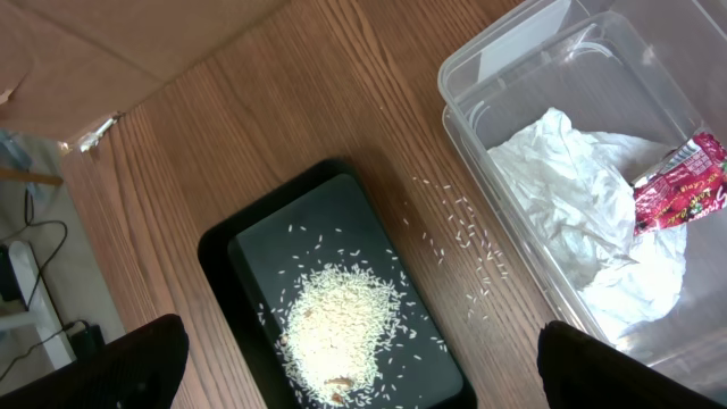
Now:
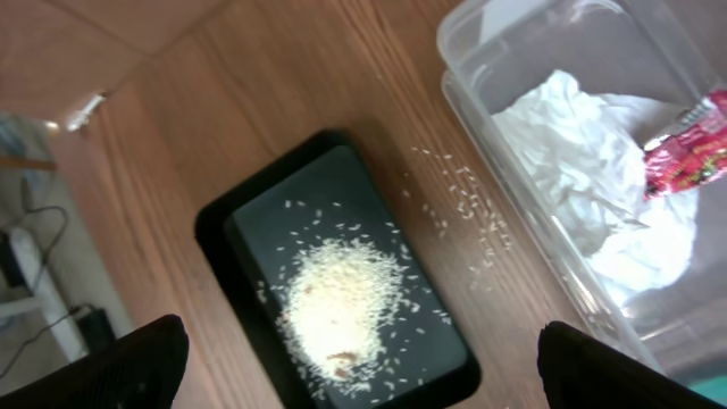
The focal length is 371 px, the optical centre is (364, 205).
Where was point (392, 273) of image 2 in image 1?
[390, 299]
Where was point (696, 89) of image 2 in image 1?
[683, 130]
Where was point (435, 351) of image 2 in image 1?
[432, 378]
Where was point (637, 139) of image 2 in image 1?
[627, 176]
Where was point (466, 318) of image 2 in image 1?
[462, 346]
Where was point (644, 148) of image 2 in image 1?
[633, 185]
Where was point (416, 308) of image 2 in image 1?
[413, 334]
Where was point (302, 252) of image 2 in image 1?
[303, 276]
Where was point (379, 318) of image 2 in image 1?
[377, 344]
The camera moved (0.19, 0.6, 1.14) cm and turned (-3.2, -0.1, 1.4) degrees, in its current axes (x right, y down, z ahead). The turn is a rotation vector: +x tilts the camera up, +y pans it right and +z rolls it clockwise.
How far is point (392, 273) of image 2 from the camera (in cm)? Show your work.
Match in image 1: (390, 299)
Lens distortion: small
With the camera's turn undone = (390, 299) rotated by (3.2, 0.1, -1.4) degrees = (392, 277)
Disparity in y = 277 − 273 = 4 px, too small to triangulate
Depth ≈ 36.7 cm
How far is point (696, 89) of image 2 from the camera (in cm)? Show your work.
Match in image 1: (683, 130)
Lens distortion: small
With the camera's turn undone = (683, 130) rotated by (3.2, 0.1, -1.4) degrees = (686, 100)
Disparity in y = 100 − 89 = 11 px
Pixels from centre = 100 − 205 = -105 px
Depth = (focal length × move down − pixels from centre × move ahead) ÷ disparity = (371 × 0.6 − (-105) × 1.14) ÷ 11 = (222.6 − (-119.7)) ÷ 11 = 342.3 ÷ 11 = 31.1 cm
